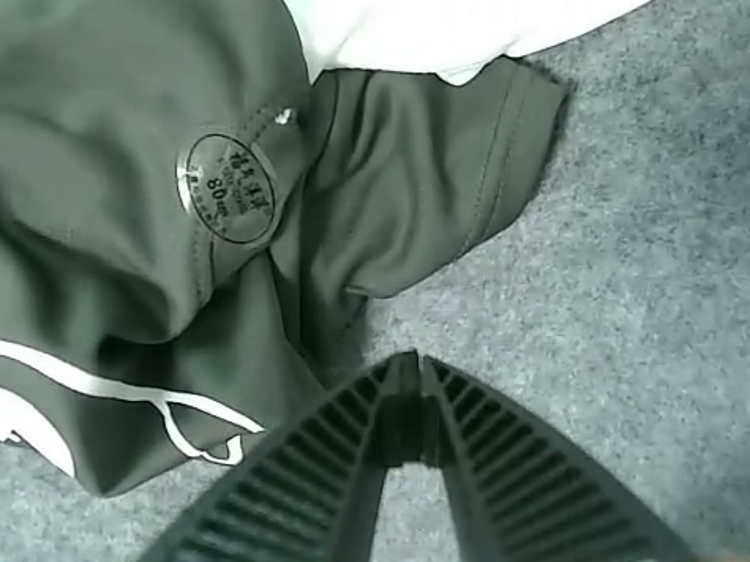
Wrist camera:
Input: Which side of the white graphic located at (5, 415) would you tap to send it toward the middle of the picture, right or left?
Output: left
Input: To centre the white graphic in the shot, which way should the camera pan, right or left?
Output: left
